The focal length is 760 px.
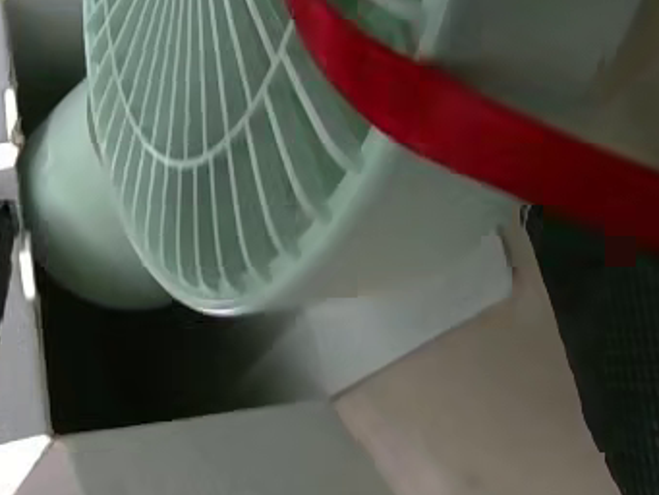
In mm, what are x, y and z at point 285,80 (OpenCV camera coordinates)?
(-5, -20, 91)

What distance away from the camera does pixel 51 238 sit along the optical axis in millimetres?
215

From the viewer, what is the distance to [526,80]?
0.223 feet

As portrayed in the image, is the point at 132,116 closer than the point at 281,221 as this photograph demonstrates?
No

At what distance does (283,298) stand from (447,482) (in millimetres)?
101

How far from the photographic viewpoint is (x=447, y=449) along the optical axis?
17.9 centimetres

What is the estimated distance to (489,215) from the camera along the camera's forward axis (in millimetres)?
85

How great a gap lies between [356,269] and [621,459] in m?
0.033

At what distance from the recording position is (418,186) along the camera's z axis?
0.074 m

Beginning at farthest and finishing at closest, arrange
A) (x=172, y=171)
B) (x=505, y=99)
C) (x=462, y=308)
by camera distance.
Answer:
(x=462, y=308)
(x=172, y=171)
(x=505, y=99)

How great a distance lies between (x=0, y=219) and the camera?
86mm

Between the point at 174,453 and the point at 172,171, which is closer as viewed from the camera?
the point at 172,171

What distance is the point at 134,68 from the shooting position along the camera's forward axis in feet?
0.471

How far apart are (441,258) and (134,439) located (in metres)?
0.124

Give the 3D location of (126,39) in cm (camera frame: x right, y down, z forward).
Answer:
(-4.1, -4.2, 14.6)

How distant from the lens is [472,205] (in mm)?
80

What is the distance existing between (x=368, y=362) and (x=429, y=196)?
134 millimetres

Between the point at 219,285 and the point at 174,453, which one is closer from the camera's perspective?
the point at 219,285

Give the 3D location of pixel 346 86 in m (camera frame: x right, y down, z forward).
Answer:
(0.002, -0.014, 0.067)

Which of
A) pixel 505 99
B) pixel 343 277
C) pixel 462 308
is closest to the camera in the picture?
pixel 505 99

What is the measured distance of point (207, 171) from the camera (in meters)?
0.113

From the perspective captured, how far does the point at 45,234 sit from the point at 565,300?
0.536 ft

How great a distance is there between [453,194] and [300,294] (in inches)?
1.06
